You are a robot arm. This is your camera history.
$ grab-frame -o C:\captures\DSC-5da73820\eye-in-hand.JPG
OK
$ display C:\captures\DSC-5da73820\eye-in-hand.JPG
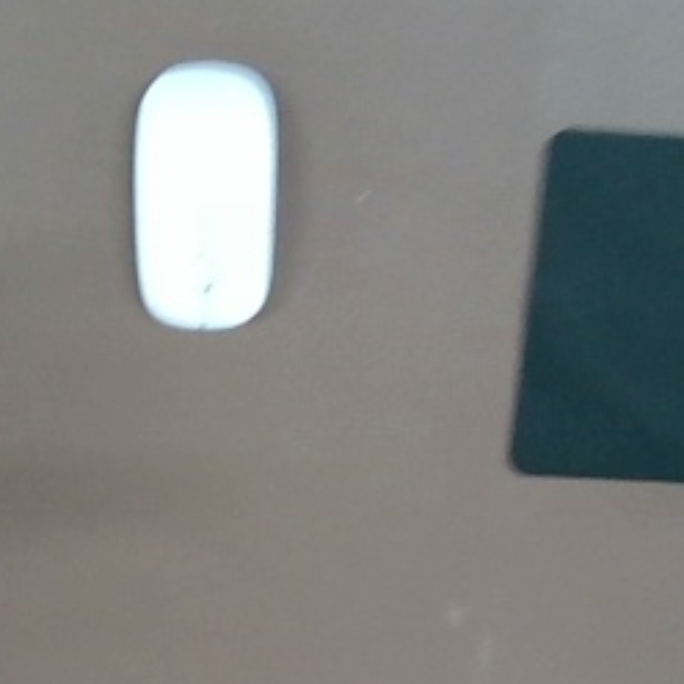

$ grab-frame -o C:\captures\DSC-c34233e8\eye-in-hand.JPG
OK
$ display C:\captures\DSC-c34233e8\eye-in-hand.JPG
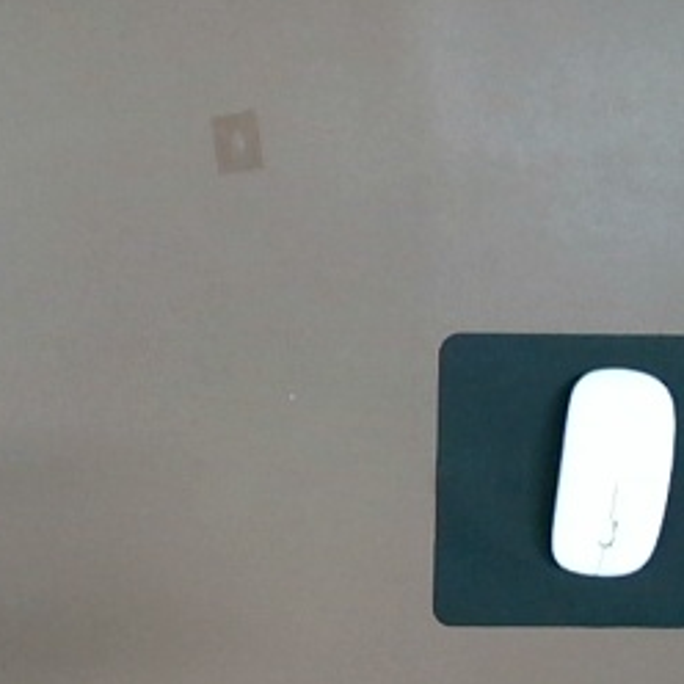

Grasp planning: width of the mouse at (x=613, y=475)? approx. 5.9 centimeters
